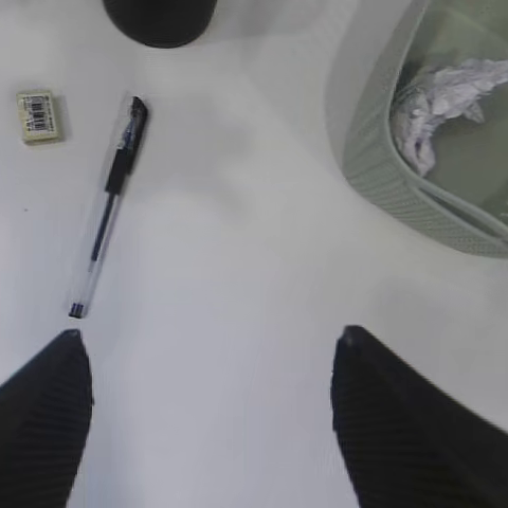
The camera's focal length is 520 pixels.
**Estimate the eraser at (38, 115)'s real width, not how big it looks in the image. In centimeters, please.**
It's about 2.4 centimeters across.

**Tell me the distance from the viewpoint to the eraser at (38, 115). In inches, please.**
Maybe 13.1 inches.

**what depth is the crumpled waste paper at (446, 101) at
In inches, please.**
Close to 12.6 inches.

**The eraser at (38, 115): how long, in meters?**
It's about 0.034 meters long.

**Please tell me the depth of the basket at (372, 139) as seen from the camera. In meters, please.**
The depth is 0.301 meters.

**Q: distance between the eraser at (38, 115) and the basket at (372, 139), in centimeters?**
Roughly 20.7 centimeters in a straight line.

